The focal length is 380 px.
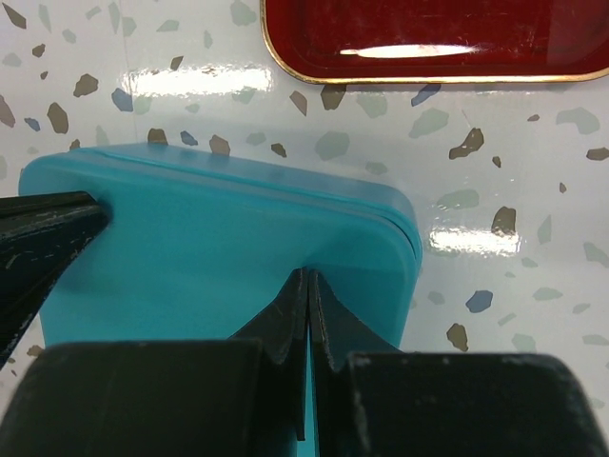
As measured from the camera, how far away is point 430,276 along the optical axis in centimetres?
21.4

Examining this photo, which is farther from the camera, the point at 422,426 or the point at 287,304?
the point at 287,304

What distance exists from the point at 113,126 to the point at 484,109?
0.212 meters

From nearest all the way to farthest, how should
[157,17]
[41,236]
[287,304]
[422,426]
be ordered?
[422,426] → [287,304] → [41,236] → [157,17]

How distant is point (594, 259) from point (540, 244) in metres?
0.028

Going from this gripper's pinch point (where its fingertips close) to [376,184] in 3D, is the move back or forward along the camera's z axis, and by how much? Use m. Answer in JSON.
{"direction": "forward", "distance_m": 0.053}

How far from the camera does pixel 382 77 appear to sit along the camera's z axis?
0.589 feet

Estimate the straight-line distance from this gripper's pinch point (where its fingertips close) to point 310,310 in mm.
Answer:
48

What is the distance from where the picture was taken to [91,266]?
174mm

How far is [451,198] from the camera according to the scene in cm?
20.0

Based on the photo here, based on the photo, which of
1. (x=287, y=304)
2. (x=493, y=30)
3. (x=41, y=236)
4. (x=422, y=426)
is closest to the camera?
(x=422, y=426)

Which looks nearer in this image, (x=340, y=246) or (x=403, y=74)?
(x=340, y=246)

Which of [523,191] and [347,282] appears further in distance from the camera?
[523,191]

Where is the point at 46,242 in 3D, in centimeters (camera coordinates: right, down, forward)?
(-10.0, 0.3, 13.9)

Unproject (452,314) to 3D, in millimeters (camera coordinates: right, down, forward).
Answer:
(82, 47, 218)

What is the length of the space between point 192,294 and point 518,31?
0.622 ft

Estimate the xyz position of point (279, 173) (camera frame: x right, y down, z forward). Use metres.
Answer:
(-0.016, -0.030, 0.189)

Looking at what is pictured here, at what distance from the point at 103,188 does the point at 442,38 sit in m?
0.170

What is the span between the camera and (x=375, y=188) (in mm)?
190

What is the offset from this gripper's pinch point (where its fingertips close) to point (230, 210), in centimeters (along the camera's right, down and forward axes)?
(-3.1, -2.7, 0.0)

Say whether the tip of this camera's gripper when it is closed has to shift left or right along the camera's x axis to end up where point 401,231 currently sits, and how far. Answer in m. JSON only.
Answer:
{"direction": "right", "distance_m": 0.036}

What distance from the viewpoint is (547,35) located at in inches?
6.61

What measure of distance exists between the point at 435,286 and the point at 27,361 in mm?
328

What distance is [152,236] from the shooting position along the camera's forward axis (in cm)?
16.1

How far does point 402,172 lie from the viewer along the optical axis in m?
0.201

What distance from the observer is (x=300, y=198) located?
152 millimetres

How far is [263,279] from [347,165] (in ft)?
0.283
